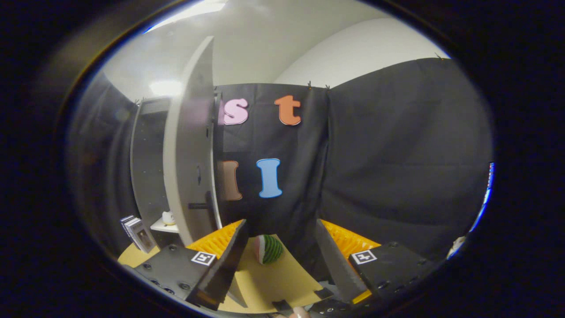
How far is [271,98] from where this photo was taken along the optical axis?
3.102 feet

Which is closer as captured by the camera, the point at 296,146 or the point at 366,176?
the point at 366,176

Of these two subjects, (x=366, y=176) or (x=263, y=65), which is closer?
(x=366, y=176)

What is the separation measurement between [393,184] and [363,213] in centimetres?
25.2

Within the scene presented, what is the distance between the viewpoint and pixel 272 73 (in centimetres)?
205.2

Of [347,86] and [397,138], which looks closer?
[397,138]

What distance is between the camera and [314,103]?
981 mm

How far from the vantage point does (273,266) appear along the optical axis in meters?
0.56

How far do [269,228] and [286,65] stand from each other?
8.390 ft

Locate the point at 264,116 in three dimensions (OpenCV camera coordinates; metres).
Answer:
(-0.151, -0.381, 0.937)

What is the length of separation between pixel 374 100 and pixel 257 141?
794 millimetres

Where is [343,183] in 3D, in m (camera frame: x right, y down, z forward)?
(0.351, 0.129, 0.838)

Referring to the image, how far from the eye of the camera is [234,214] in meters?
0.92

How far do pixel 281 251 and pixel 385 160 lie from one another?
77.1 centimetres

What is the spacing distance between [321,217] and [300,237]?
275 mm

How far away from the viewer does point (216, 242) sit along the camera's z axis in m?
0.09

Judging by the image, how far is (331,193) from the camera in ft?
3.05

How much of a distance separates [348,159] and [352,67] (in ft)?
2.79

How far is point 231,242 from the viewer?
0.312 ft

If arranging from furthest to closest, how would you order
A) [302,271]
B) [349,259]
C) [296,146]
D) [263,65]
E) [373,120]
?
[263,65] → [296,146] → [373,120] → [302,271] → [349,259]

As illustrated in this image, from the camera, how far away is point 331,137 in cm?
96.2

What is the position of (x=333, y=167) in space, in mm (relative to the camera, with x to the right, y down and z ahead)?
(314, 22, 927)

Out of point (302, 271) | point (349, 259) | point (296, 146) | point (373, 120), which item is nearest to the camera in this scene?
point (349, 259)
